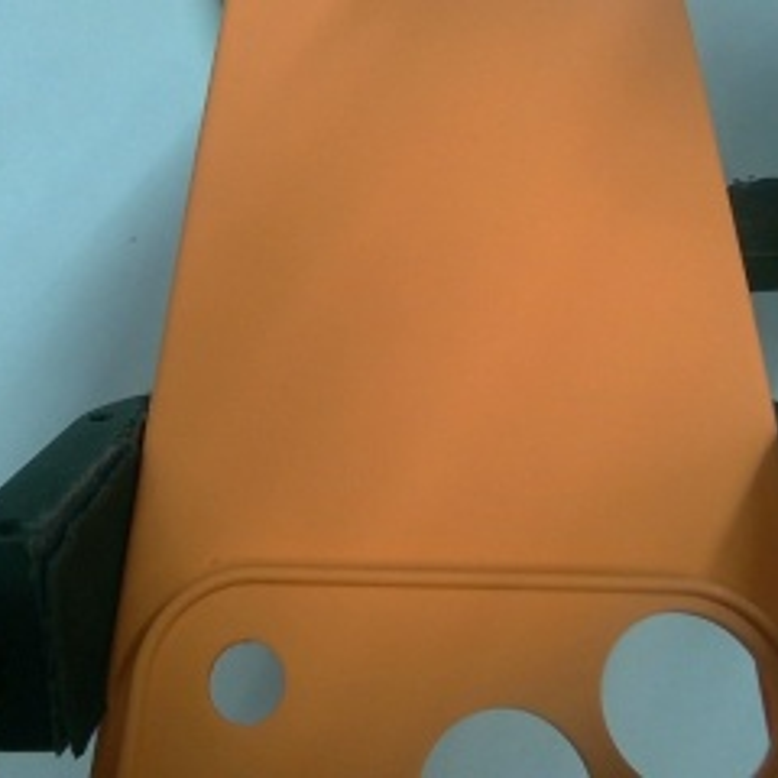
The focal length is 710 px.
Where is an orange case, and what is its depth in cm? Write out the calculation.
Position in the image: (461, 478)
Endpoints: (157, 389), (766, 389)
Apparent size = 766 - 157 = 609 px
True size ≈ 6.7 cm
Distance from the camera = focal length * true size / apparent size = 710 * 6.7 / 609 = 7.8 cm
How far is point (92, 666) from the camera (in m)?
0.07
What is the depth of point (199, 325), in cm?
7.9
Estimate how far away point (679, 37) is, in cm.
9.5
